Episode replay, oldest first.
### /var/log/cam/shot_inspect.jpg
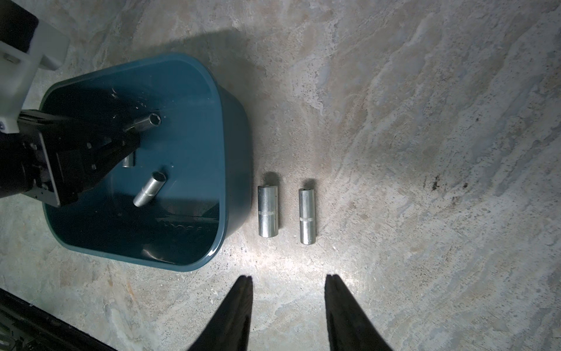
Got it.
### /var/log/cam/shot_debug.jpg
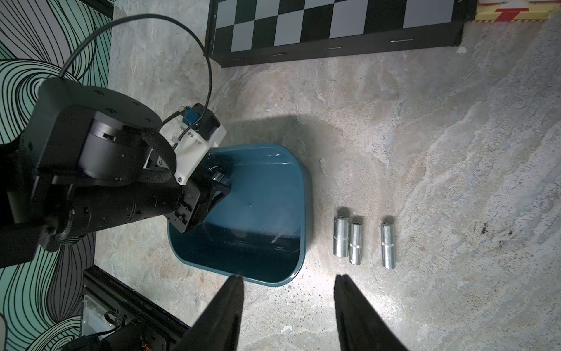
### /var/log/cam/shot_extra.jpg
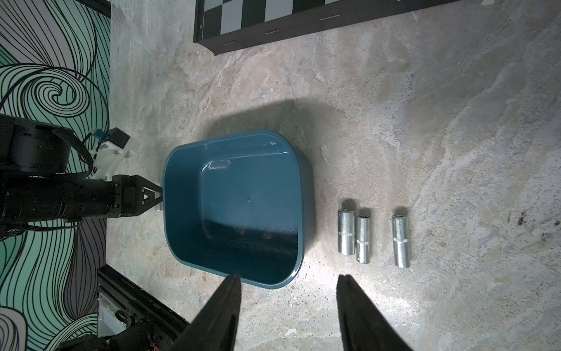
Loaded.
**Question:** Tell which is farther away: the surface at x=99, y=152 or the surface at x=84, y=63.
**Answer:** The surface at x=84, y=63

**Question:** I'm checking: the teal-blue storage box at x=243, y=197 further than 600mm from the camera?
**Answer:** No

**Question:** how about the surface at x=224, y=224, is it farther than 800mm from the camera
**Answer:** No

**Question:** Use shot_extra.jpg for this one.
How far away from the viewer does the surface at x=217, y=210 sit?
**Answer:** 332mm

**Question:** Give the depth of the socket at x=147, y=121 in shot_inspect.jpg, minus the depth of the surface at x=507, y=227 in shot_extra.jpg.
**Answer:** 60mm

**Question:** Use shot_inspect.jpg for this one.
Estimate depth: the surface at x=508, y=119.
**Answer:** 141mm

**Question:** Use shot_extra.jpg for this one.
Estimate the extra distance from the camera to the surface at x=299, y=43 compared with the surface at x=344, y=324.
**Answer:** 169mm

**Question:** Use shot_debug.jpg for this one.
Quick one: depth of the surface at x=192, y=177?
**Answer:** 268mm

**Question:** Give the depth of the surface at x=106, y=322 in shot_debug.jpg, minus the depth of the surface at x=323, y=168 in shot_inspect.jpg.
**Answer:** 335mm

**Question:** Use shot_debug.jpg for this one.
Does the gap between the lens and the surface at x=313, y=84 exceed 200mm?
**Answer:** Yes

